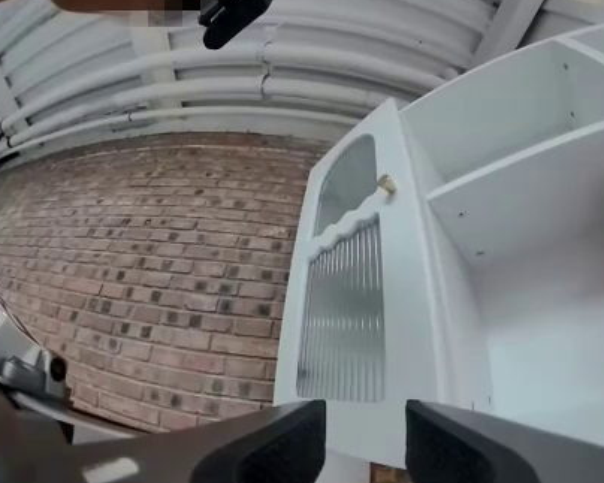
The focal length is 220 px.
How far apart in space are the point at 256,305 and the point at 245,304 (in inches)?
1.32

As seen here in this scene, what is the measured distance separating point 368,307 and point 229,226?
728 millimetres

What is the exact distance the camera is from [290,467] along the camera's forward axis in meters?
0.07

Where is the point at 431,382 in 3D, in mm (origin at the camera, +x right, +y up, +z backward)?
(101, -112, -138)

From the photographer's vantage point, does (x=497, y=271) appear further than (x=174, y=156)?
No

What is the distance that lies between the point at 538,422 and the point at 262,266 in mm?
819

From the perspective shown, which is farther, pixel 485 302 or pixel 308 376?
pixel 485 302

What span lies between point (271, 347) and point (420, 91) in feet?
4.98

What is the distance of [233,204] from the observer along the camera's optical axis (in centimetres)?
95.0

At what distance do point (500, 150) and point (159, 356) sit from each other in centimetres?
111.3

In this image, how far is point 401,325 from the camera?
0.628 ft

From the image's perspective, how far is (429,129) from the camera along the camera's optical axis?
1.573 feet

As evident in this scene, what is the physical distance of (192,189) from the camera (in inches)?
39.82

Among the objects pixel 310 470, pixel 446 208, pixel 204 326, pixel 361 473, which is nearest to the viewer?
pixel 310 470

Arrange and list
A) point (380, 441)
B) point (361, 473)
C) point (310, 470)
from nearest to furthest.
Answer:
point (310, 470) < point (380, 441) < point (361, 473)

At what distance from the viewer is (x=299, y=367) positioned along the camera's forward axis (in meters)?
0.32

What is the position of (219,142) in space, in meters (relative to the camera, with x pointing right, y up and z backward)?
(-0.458, 0.536, -1.239)

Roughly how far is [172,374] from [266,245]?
0.51 m

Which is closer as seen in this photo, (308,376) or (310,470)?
(310,470)

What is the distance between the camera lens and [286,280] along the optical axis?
2.434ft

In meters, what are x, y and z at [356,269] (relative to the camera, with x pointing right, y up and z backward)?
(0.076, -0.039, -0.311)

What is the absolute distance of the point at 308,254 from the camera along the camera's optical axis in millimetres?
441

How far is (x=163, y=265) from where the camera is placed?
2.570 feet
